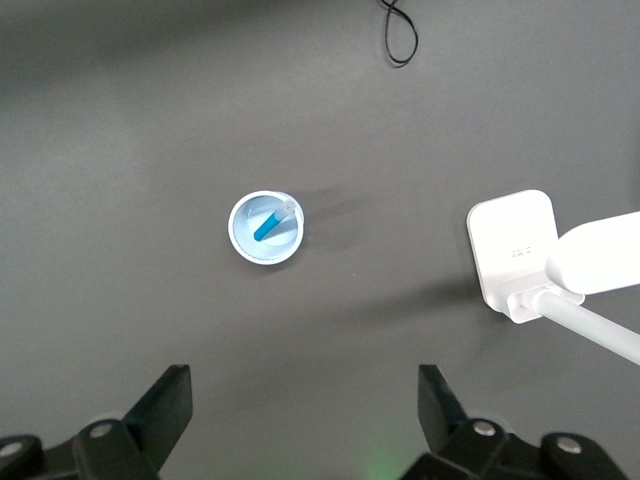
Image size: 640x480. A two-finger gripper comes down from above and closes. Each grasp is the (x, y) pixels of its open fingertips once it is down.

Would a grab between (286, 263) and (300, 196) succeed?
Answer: Yes

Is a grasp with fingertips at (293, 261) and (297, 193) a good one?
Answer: Yes

